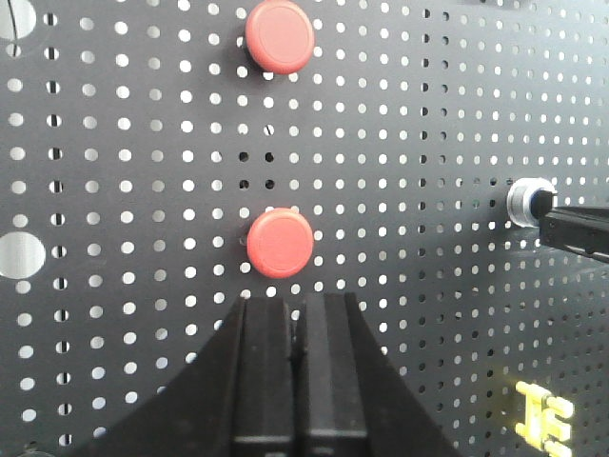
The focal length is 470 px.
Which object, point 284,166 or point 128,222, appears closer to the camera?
point 128,222

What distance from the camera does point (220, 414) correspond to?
0.226 feet

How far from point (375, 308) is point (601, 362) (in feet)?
0.814

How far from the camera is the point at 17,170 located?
0.721 ft

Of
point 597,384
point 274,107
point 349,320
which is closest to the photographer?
point 349,320

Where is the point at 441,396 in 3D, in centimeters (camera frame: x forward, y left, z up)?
(33.8, -10.5, -13.4)

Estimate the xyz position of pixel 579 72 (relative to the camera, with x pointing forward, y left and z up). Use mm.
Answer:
(373, -226, 108)

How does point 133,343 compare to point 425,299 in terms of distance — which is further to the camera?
point 425,299

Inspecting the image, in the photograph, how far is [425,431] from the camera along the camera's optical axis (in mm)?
68

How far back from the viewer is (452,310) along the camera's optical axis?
0.338 m

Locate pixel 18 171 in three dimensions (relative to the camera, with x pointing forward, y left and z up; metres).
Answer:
(0.220, 0.128, 0.017)

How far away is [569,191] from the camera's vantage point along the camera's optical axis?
0.381 m

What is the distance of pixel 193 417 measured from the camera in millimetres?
68

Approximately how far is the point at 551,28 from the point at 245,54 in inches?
9.64

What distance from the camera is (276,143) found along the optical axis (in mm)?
269

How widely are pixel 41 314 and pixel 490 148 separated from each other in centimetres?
29.8

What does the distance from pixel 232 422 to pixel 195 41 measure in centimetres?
21.5

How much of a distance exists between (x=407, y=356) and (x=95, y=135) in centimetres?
24.1

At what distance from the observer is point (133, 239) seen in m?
0.242

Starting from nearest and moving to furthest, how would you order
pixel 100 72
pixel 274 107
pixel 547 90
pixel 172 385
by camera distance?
pixel 172 385, pixel 100 72, pixel 274 107, pixel 547 90

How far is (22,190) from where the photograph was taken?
221mm

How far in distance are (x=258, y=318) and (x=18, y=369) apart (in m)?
0.184

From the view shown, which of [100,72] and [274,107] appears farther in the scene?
[274,107]
